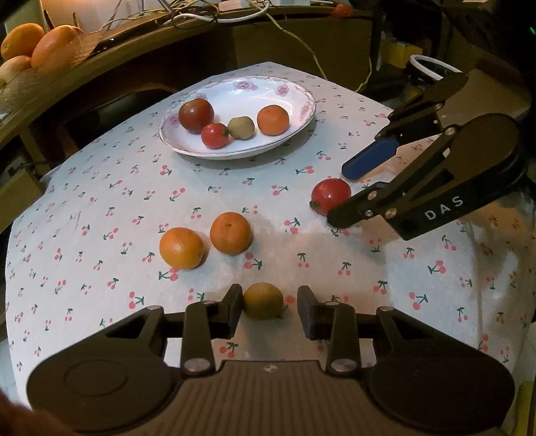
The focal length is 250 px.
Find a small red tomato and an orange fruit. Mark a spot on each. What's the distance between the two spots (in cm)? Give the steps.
Small red tomato: at (330, 193), depth ≈ 18.2 cm
Orange fruit: at (181, 246), depth ≈ 16.7 cm
Offset across the image ≈ 11.4 cm
Depth offset = 18.2 - 16.7 = 1.5 cm
Distance = √(offset across the image² + depth offset²) = √(11.4² + 1.5²) = 11.5 cm
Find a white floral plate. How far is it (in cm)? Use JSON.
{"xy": [233, 97], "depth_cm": 30.7}
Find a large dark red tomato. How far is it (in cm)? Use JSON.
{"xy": [196, 114], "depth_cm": 24.8}
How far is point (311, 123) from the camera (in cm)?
27.8
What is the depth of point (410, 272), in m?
0.167
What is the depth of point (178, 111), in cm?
25.1
